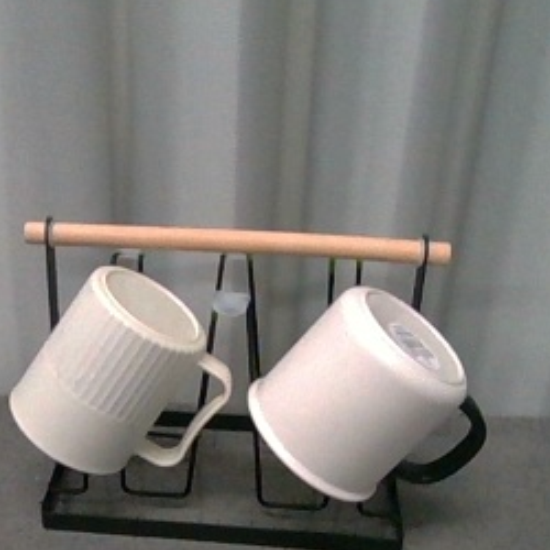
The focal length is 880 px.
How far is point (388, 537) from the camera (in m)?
0.542
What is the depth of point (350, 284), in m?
0.555
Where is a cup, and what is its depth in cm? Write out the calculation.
Pixel: (126, 346)
Opposite edges: (70, 465), (182, 304)
Size in the image = sqrt((182 - 70)**2 + (465 - 304)**2) = 196 px
Actual size ~ 11.3 cm
Depth = focal length * actual size / size in the image = 880 * 11.3 / 196 = 50.7 cm
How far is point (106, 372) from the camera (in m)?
0.475
